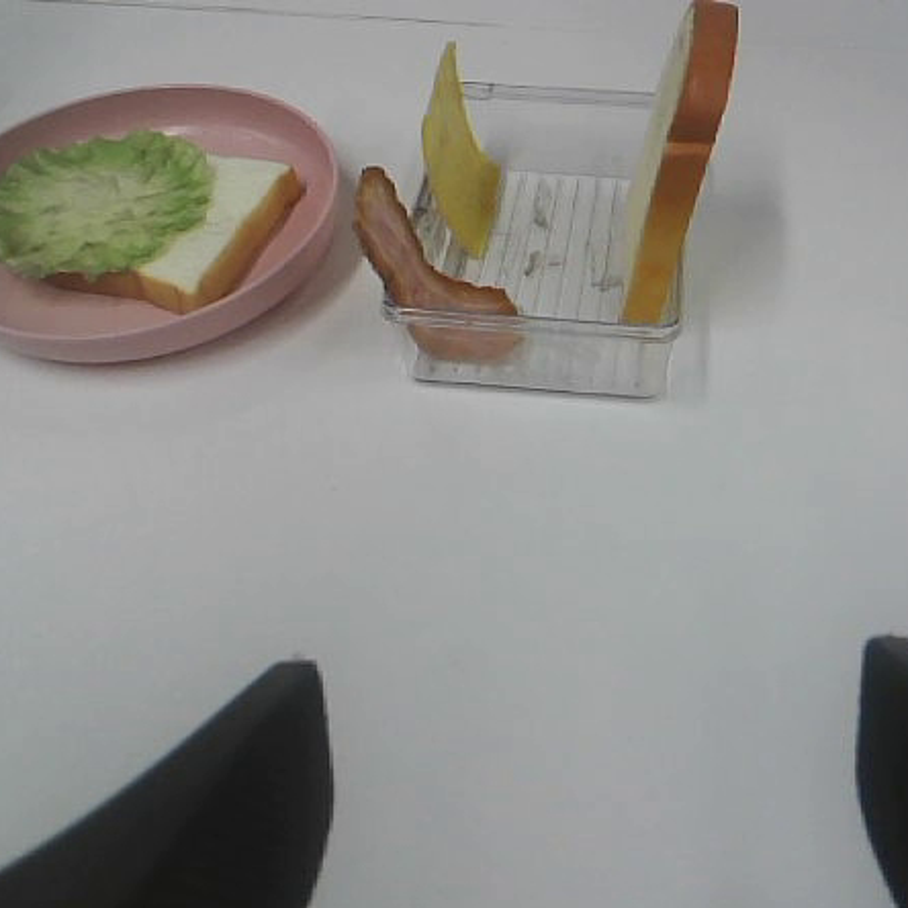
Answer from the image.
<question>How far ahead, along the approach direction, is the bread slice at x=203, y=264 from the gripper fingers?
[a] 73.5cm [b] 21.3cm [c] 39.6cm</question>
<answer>c</answer>
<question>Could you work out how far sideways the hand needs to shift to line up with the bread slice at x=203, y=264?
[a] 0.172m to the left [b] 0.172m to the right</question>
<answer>a</answer>
